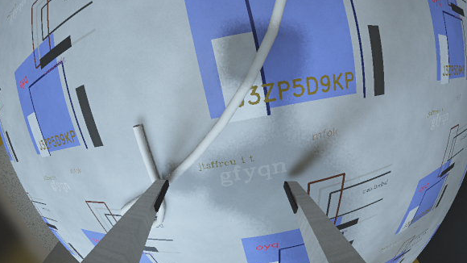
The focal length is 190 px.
(1) what is distance of point (110, 173) to the camera
Solution: Around 5.1 inches
(2) For the tool to point directly at point (175, 50), does it move up or down in the camera picture?
Solution: Up
(3) Operator question: is point (110, 173) on the right of the gripper? Return a boolean.
Solution: False
(4) How much further along its pointing direction must the tool tip go to reach the level of point (175, 50)?
Solution: Around 0.3 inches
(5) Is point (175, 50) left or right of the gripper, and by how much?
Solution: 1.2 inches to the left
